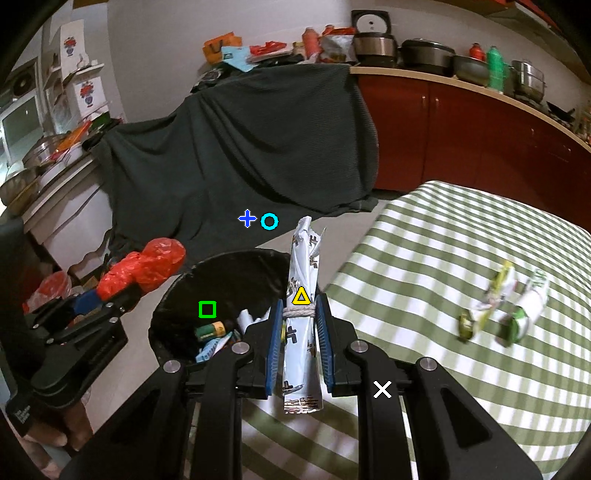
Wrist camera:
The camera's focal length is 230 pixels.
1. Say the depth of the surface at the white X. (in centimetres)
5.6 centimeters.
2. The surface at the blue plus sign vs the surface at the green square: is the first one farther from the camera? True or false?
True.
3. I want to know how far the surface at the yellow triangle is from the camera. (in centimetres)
11.9 centimeters.
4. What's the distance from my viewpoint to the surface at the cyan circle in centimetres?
126.7 centimeters.
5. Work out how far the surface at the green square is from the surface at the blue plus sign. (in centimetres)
103.4 centimeters.
